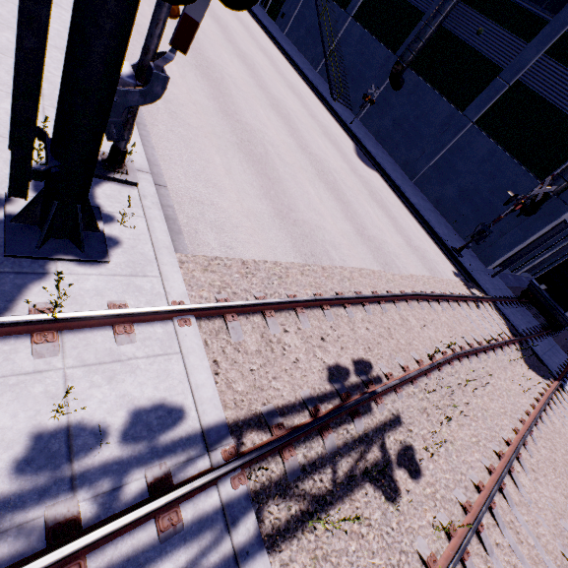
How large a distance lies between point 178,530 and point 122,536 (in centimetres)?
49

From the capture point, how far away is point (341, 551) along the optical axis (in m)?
3.91

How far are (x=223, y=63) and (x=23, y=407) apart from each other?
1616 cm

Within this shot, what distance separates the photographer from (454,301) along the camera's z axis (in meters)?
12.0

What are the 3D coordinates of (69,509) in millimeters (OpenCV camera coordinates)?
(-1797, 1892, 2757)

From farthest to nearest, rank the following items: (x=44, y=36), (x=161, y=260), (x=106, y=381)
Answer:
(x=161, y=260), (x=106, y=381), (x=44, y=36)

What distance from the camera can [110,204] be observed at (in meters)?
5.09

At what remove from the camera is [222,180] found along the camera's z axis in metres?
8.03

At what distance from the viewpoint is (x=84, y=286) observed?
4.03 m

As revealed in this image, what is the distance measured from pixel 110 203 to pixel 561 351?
2172 cm

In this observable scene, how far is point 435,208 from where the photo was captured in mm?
21269

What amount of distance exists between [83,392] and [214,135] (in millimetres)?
8142

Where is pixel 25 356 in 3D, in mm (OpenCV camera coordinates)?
(-2568, 720, 3252)

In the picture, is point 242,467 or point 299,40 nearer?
point 242,467

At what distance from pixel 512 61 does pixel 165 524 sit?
25.9m

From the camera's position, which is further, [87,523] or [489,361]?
[489,361]

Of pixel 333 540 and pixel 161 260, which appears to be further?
pixel 161 260

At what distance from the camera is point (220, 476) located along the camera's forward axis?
3.53m

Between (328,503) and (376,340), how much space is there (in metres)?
3.77

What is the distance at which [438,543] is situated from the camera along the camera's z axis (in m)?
4.70

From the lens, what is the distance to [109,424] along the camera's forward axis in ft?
10.8

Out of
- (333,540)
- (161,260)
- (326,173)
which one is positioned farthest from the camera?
(326,173)

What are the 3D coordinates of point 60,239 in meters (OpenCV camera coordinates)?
(-2.88, -0.58, 4.17)
